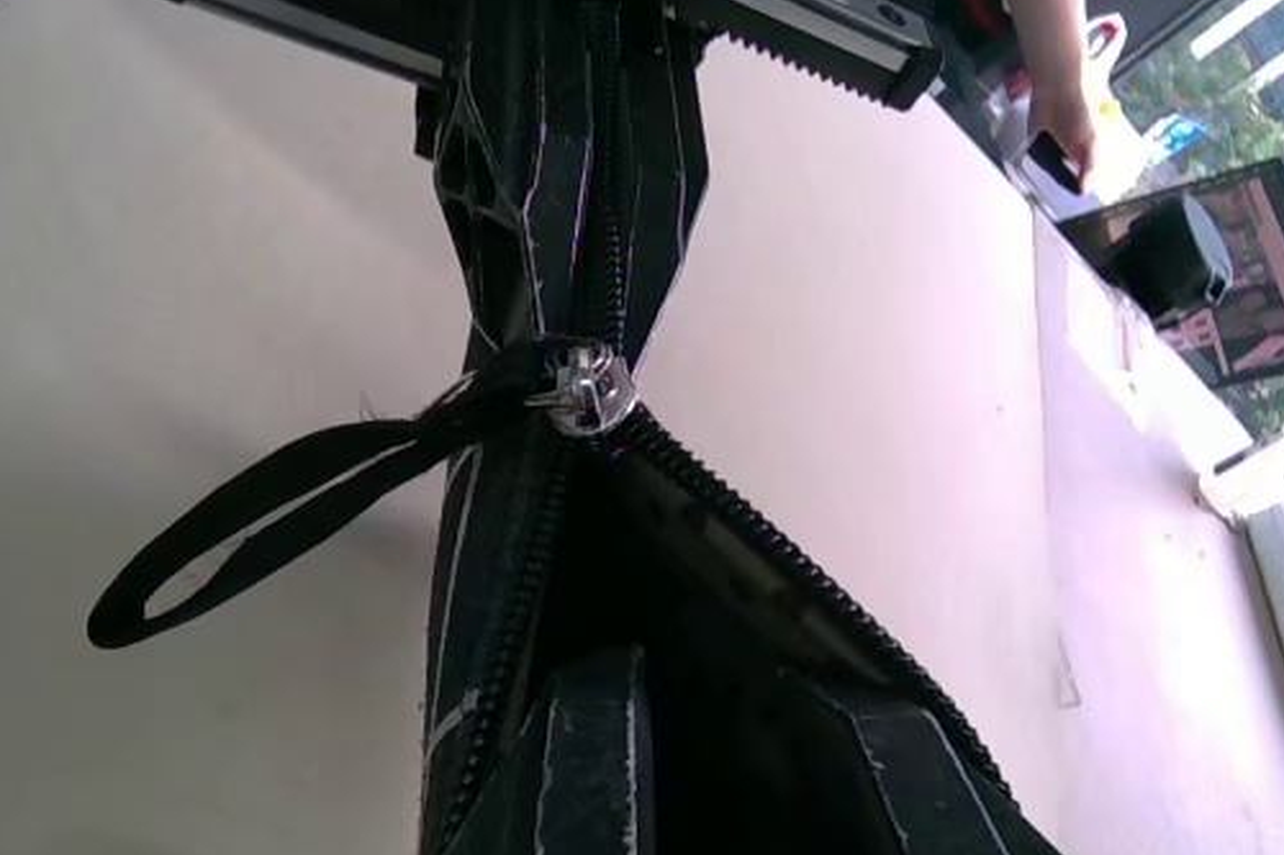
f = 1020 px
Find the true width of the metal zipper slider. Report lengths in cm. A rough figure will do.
1 centimeter
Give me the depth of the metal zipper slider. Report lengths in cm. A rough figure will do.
11 centimeters
